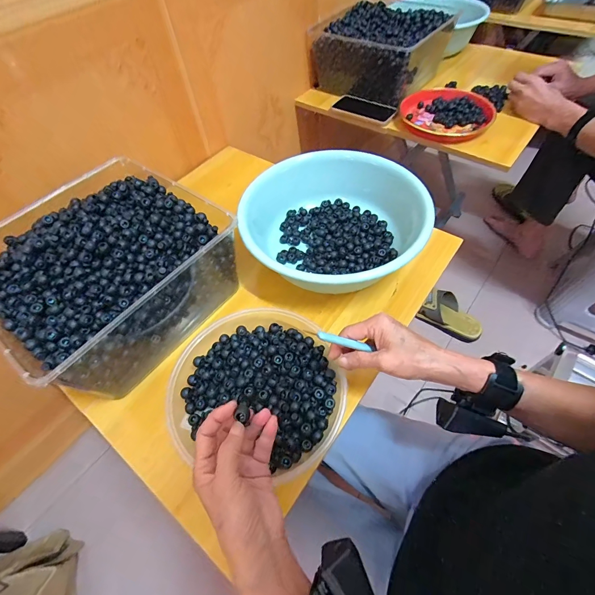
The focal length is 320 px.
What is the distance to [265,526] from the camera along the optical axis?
0.889 ft

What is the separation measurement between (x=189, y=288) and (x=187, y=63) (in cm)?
50.5

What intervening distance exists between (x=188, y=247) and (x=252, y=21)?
566mm

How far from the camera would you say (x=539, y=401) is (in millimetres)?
324

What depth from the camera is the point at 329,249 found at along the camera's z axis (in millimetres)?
563

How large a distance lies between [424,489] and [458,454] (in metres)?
0.07

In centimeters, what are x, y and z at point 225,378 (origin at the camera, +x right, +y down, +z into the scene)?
(-9.8, 11.1, 44.0)

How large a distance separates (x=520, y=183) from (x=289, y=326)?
117.1 centimetres

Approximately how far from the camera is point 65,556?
74.0 cm

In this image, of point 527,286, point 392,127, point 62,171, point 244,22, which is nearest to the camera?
point 62,171

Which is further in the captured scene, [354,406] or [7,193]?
[7,193]

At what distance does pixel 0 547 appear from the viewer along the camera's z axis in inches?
28.74

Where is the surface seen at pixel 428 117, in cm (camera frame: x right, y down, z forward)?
(32.4, -44.4, 79.8)

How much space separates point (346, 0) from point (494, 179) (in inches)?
33.44

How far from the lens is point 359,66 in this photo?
0.81 meters

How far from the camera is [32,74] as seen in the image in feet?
1.57

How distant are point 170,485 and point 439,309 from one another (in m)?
0.86

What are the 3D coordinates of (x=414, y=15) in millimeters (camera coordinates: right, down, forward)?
(284, -687, 788)

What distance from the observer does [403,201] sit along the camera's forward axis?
1.871ft

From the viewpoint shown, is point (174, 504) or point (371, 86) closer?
point (174, 504)

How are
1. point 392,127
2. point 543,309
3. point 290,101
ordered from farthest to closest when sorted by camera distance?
1. point 543,309
2. point 290,101
3. point 392,127

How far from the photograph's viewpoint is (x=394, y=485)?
1.477 feet

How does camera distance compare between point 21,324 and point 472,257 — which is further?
point 472,257
